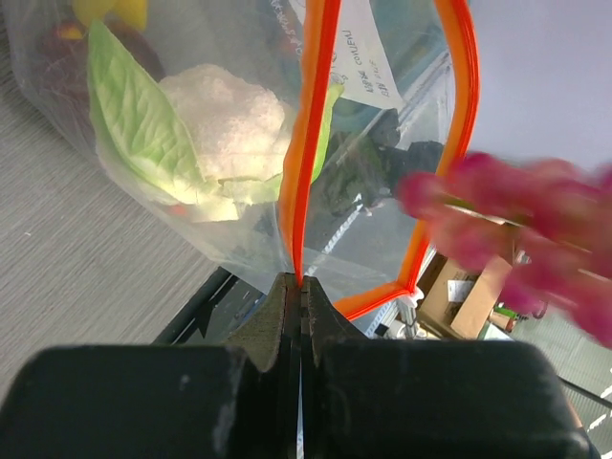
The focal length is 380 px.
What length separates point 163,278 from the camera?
0.381m

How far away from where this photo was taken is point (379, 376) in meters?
0.032

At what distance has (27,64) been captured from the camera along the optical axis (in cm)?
23.8

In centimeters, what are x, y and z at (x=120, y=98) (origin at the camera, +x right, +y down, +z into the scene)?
(-9.0, -6.4, 17.9)

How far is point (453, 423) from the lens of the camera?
3.0cm

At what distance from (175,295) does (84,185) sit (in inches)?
6.12

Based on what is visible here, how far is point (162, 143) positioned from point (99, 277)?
20.1 centimetres

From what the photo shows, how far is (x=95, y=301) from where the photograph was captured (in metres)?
0.333

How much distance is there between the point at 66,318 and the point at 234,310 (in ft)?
0.666

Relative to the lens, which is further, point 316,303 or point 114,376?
point 316,303

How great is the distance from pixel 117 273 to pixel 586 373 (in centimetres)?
452.4

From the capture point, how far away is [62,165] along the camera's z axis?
0.276 metres

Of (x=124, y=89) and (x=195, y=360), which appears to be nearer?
(x=195, y=360)

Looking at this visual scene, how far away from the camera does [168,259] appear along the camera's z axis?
1.245 feet

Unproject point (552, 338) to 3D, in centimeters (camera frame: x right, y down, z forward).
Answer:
(244.3, 105.9, 369.8)

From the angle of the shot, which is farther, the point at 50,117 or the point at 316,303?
the point at 50,117

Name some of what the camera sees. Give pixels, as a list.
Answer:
- cabbage (191,134)
- zipper (304,143)

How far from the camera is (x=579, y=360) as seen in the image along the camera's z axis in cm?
361.1
